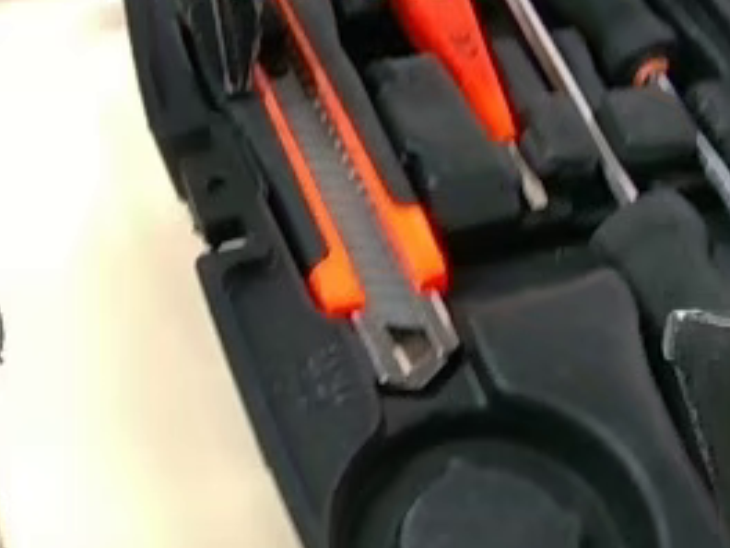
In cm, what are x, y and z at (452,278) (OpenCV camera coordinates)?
(1.9, 0.1, 24.6)

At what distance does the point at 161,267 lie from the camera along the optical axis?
254 mm

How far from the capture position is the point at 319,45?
268 mm

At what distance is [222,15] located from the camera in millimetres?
251

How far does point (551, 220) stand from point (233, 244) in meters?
0.071

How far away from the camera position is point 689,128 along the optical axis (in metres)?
0.255

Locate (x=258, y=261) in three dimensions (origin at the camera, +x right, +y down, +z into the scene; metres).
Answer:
(-0.021, -0.003, 0.223)

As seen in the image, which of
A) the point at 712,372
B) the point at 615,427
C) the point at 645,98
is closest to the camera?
the point at 712,372

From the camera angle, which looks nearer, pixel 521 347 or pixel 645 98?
pixel 521 347

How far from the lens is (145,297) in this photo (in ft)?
0.817

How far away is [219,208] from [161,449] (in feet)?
0.169

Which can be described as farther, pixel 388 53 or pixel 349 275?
pixel 388 53

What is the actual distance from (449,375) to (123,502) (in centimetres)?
7.0

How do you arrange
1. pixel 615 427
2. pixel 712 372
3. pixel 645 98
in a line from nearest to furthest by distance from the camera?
1. pixel 712 372
2. pixel 615 427
3. pixel 645 98

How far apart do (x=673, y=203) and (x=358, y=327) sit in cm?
7.1

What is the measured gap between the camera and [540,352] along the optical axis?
21.8 centimetres

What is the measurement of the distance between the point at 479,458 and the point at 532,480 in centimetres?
1.0

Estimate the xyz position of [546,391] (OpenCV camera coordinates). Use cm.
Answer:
(3.4, 2.2, 21.2)

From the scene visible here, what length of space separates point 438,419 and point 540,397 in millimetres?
20

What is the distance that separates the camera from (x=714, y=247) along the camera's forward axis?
245mm

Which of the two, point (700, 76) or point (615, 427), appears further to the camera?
point (700, 76)

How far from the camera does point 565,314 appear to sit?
0.223 m

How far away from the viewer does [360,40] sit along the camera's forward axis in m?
0.289
